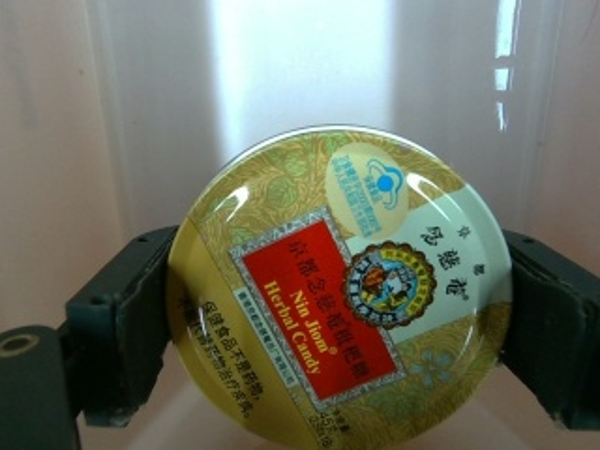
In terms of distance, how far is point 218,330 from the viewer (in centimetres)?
7.3

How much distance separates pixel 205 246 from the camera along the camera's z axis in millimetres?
70

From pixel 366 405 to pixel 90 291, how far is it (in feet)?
0.172

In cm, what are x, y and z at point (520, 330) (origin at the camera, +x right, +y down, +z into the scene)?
(4.0, 1.9, 7.5)

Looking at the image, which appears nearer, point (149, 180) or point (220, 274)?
point (220, 274)

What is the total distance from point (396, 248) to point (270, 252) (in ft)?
0.070

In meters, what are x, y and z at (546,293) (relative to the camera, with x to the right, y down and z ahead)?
(0.041, 0.011, 0.068)

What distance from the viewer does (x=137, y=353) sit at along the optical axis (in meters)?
0.067

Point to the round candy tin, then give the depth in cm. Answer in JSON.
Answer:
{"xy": [336, 289], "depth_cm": 7.1}

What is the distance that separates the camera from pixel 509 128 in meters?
0.131

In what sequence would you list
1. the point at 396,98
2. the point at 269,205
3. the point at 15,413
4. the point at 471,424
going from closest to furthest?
the point at 15,413 → the point at 269,205 → the point at 471,424 → the point at 396,98

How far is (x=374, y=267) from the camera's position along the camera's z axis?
0.229 ft

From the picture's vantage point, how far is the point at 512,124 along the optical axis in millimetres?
130

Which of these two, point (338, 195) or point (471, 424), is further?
point (471, 424)

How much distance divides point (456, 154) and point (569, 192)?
0.111 feet

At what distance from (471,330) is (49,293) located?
147 millimetres

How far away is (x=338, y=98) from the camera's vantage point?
131 mm

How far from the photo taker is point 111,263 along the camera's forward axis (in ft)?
0.245
